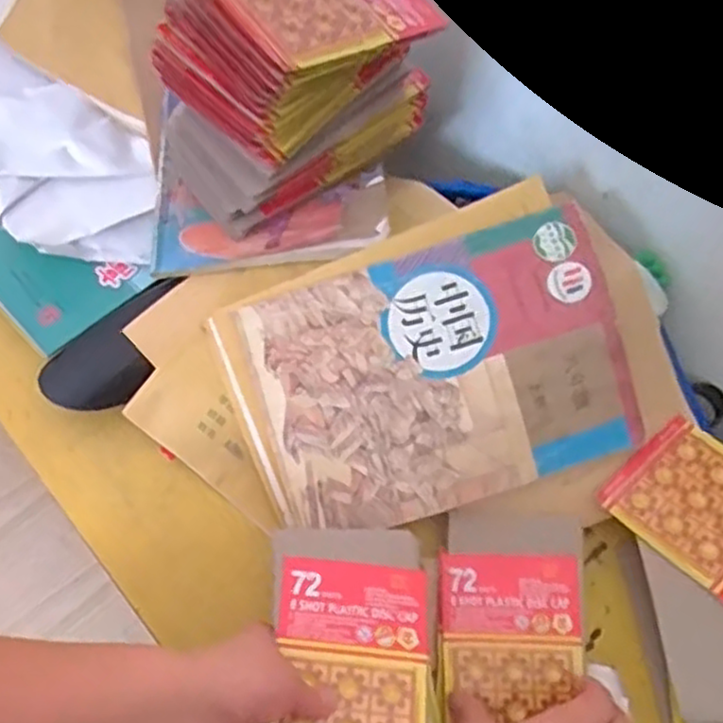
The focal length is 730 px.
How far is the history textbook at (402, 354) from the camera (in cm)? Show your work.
Opposite edges: (243, 428), (612, 305)
Actual size ≈ 28.1 cm
Size in pixels = √((612 − 243)² + (428 − 305)²) = 389 px
Depth = focal length × actual size / size in pixels = 730 × 28.1 / 389 = 52.7 cm
